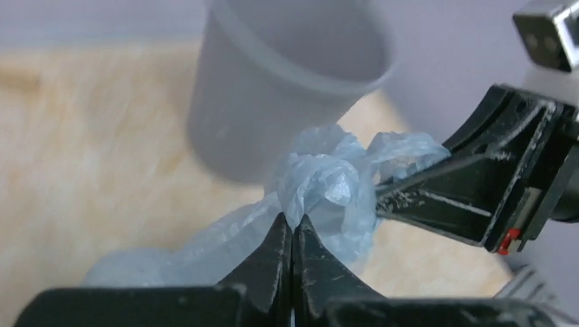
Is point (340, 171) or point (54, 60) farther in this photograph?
point (54, 60)

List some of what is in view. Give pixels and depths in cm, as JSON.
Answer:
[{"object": "trash bin", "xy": [267, 112], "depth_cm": 43.5}]

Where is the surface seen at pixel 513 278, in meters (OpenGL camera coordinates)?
(0.462, -0.239, -0.754)

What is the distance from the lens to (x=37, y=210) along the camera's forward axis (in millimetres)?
470

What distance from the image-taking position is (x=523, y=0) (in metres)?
0.673

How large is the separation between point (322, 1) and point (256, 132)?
232 mm

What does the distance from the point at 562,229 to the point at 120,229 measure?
0.794m

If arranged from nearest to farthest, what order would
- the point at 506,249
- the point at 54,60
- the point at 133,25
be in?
1. the point at 506,249
2. the point at 54,60
3. the point at 133,25

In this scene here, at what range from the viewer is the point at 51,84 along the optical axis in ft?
1.877

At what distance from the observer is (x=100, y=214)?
498mm

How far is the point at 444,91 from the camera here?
837mm

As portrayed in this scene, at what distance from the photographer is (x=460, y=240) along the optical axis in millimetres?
252

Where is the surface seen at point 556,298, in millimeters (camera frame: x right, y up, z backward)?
(554, -280, -754)

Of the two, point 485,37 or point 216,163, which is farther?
point 485,37

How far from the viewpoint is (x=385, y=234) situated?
67.9 cm

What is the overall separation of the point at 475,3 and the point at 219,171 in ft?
1.979

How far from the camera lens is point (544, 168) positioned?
0.225 m

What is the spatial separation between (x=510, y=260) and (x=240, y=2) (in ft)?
2.460
